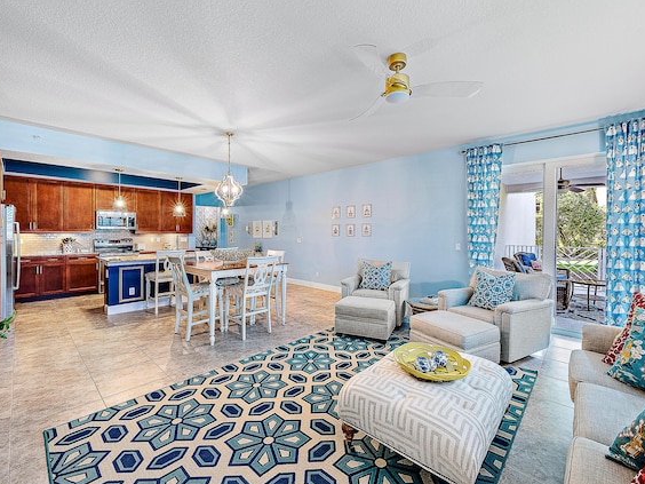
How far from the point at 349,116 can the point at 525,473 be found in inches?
135

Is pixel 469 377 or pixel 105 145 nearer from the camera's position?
pixel 469 377

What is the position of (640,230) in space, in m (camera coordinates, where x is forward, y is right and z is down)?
(3.43, 3.49, -0.12)

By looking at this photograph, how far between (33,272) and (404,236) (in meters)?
6.83

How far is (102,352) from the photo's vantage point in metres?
3.34

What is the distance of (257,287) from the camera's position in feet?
13.1

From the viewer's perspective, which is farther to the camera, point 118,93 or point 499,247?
point 499,247

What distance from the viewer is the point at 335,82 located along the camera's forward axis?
2.81 meters

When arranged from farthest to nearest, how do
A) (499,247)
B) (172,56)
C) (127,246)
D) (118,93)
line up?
1. (127,246)
2. (499,247)
3. (118,93)
4. (172,56)

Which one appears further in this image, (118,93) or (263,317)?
(263,317)

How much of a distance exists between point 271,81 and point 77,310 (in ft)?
16.2

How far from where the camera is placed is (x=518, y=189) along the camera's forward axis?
483 centimetres

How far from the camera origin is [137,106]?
11.0 feet

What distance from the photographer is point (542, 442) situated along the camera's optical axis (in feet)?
6.45

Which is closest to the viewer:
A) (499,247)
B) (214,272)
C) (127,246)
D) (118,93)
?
(118,93)

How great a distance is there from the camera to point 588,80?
280cm

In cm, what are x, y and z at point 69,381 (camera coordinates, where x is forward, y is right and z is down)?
(272, -221, 122)

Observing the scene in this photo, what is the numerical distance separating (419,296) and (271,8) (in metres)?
4.74

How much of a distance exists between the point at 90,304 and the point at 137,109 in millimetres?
3868

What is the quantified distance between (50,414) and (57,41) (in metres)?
2.68

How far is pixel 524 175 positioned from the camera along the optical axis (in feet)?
15.6

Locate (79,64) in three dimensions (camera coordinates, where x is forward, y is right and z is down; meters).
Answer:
(2.53, -1.97, -1.44)

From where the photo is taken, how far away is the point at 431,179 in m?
5.25
